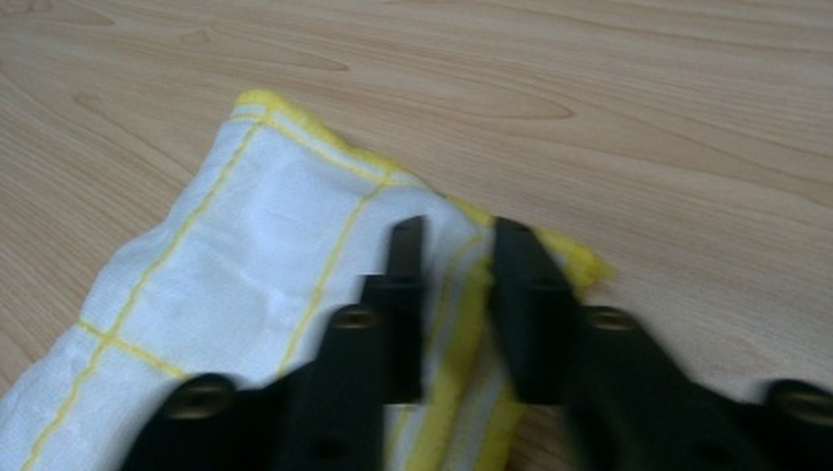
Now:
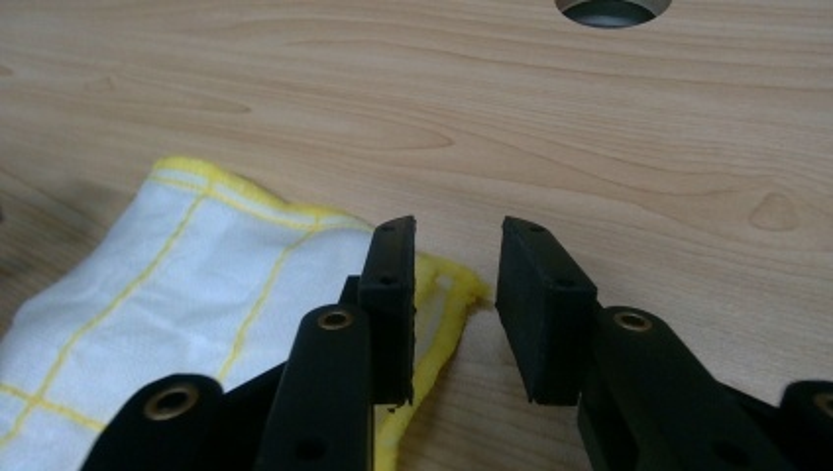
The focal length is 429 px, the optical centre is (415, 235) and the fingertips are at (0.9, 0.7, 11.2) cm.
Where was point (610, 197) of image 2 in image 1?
[763, 184]
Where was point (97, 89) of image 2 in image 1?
[192, 41]
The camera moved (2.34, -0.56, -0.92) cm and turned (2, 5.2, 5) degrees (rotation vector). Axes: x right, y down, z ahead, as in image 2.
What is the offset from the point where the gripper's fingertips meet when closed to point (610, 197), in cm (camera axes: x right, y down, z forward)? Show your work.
In image 1: (763, 184)
Lens distortion: small
Without the rotation = (763, 184) rotated by (-2, -5.2, -5) degrees = (697, 176)
Disparity in x = 697 - 610 = 87 px
Pixels from centre = 697 - 415 = 282 px
Depth = (focal length * move right - pixels from centre * move ahead) / disparity = (429 * 2.34 - 282 * (-0.92)) / 87 = (1003.86 - (-259.44)) / 87 = 1263.3 / 87 = 14.5 cm
Right of the camera = (x - centre x) * depth / focal length = (610 - 415) * 14.5 / 429 = 6.6 cm
Down from the camera = (y - centre y) * depth / focal length = (197 - 235) * 14.5 / 429 = -1.3 cm
Offset = (right, down, depth) - fingertips = (6.6, -1.3, 14.5) - (0.9, 0.7, 11.2) = (5.7, -2.0, 3.3) cm
Would the fingertips close on that exact spot? no
